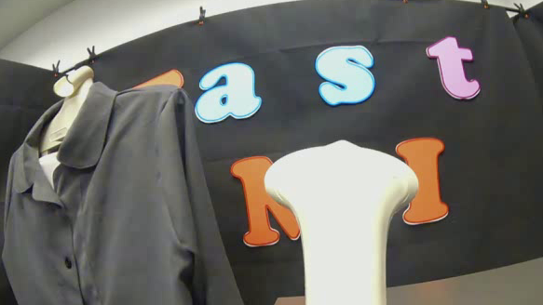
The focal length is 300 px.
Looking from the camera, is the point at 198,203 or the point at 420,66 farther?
the point at 420,66

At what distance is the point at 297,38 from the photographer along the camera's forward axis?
1.11 meters

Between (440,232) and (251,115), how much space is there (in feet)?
2.68

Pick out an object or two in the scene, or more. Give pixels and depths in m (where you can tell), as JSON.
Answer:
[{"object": "shirt", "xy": [113, 250], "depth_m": 0.341}, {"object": "pale mannequin form", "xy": [66, 111]}]

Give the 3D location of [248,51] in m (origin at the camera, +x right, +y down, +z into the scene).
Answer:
(-0.110, -0.451, 1.136)

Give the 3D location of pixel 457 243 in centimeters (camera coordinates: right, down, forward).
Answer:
(65.8, 36.0, 89.5)

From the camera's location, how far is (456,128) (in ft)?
3.13

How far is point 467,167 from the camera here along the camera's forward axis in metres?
0.93

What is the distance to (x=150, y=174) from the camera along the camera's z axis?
369mm

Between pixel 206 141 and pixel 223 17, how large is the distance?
2.143ft

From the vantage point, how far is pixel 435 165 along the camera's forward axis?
0.95 meters

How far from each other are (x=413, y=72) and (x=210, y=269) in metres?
1.02

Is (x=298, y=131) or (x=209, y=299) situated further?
(x=298, y=131)

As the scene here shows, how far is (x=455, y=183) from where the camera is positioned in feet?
3.04

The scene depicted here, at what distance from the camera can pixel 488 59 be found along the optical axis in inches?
38.62

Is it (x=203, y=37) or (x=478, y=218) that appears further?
(x=203, y=37)

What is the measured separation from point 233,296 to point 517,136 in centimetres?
116.8

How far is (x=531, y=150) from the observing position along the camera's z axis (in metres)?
0.88
